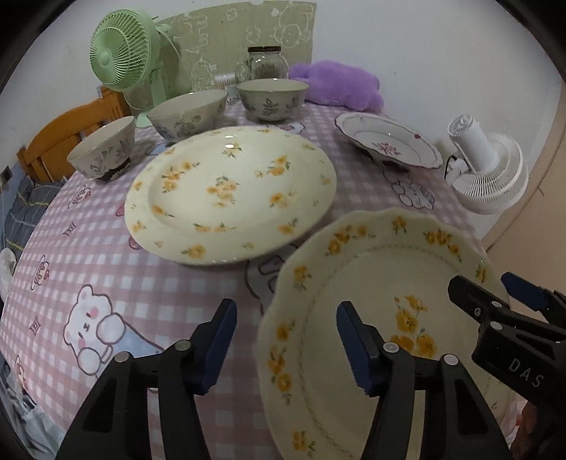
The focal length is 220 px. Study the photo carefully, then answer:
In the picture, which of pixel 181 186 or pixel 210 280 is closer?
pixel 210 280

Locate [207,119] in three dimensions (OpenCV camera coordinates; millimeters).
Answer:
(-103, -169, 239)

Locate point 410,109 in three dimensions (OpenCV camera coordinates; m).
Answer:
(0.367, -0.402, 0.464)

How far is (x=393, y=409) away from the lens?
42 mm

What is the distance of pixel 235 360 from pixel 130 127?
0.312 m

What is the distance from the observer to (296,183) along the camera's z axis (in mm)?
199

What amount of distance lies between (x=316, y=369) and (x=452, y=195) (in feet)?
0.973

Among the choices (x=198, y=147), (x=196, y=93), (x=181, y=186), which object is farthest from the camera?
(x=196, y=93)

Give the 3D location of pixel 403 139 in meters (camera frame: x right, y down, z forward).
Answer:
(0.206, -0.188, 0.304)

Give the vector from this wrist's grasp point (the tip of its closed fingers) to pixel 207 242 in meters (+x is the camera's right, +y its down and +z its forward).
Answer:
(-0.052, -0.038, 0.008)

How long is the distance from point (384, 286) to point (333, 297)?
0.144ft

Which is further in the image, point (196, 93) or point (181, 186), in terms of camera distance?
point (196, 93)

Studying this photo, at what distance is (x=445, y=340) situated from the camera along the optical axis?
123 mm

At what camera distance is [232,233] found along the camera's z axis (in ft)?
0.479

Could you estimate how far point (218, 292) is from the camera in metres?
0.153

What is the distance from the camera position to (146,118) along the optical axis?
0.361 m

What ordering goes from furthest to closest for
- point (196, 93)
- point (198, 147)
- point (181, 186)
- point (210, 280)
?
point (196, 93)
point (198, 147)
point (181, 186)
point (210, 280)

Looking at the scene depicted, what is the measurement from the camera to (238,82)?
374mm

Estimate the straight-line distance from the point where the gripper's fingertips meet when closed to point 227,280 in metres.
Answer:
0.053

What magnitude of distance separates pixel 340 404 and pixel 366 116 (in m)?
0.398

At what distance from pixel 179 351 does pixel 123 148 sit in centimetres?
29.6

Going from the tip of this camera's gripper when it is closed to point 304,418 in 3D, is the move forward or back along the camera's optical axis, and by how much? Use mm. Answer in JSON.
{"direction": "back", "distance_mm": 44}

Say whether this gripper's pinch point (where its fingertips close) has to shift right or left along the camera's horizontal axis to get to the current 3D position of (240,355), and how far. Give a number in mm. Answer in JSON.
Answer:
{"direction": "left", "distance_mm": 29}

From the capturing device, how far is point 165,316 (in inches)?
5.45

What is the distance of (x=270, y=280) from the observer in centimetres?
16.0

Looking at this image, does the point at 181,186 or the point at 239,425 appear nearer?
the point at 239,425

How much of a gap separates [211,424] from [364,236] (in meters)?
0.170
